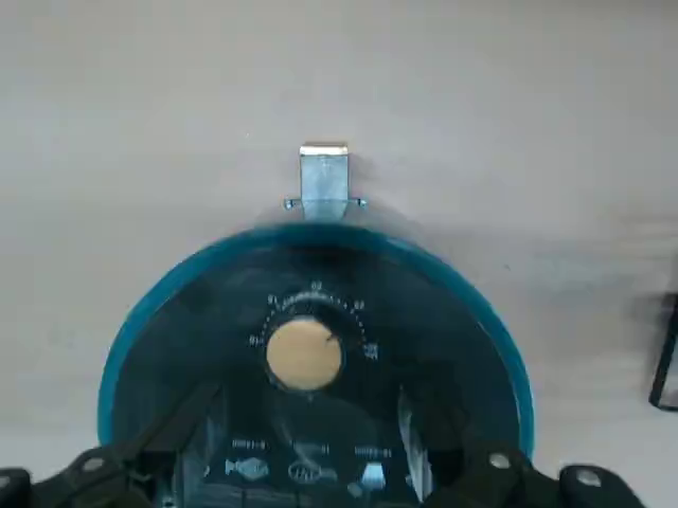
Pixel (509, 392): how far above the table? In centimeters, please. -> Around 25.9 cm
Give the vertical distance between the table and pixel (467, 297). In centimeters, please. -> Around 25.9 cm
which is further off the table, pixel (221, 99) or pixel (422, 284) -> Pixel (422, 284)
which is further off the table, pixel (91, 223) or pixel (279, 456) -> Pixel (279, 456)
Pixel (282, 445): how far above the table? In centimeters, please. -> Around 26.3 cm
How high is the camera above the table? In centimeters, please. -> Around 43.6 cm
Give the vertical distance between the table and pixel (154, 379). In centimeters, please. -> Around 26.3 cm
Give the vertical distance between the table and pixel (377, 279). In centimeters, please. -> Around 26.1 cm
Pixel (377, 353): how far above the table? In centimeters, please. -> Around 26.2 cm
